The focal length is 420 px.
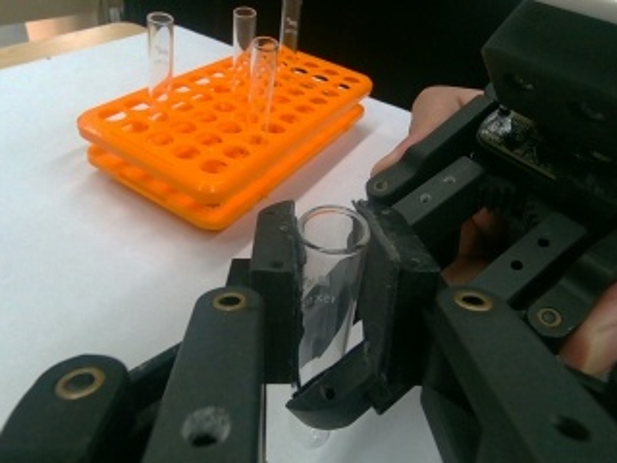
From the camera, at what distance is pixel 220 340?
2.49 inches

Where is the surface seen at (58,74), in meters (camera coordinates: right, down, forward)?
(-0.255, -0.161, 0.409)

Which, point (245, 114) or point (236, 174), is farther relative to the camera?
point (245, 114)

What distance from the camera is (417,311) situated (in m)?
0.082

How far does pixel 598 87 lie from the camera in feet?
0.304

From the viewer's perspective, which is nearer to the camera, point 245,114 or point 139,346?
point 139,346

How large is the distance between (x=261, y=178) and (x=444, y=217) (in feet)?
0.569

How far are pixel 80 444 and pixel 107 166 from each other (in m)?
0.269

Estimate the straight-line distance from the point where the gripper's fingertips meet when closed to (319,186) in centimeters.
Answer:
23.4

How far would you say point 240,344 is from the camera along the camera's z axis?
0.063m

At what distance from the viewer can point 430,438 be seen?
0.200 meters

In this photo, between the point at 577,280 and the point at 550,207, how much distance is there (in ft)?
0.089

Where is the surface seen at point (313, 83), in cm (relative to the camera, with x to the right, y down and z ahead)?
(0.4, -13.1, 37.3)

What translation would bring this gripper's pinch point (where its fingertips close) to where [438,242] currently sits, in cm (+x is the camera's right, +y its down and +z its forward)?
(4.1, 0.2, 3.5)

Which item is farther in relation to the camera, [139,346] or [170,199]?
[170,199]

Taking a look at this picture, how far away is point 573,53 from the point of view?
0.097 meters

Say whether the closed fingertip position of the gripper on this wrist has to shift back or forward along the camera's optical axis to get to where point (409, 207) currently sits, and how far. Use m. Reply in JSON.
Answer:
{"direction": "forward", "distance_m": 0.021}

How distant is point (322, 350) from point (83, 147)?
1.008 feet

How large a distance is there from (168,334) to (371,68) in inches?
38.74

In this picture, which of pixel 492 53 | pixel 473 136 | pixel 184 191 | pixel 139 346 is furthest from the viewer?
pixel 184 191

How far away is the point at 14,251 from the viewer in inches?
9.36

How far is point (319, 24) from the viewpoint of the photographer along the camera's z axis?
1.078m

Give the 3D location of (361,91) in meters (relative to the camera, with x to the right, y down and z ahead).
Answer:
(0.047, -0.127, 0.383)

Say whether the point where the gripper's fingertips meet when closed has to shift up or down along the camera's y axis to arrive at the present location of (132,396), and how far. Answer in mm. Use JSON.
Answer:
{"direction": "down", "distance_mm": 23}

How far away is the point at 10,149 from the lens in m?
0.308

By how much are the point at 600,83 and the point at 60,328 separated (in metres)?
0.236

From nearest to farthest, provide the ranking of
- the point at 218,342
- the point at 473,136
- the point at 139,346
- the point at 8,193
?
1. the point at 218,342
2. the point at 473,136
3. the point at 139,346
4. the point at 8,193
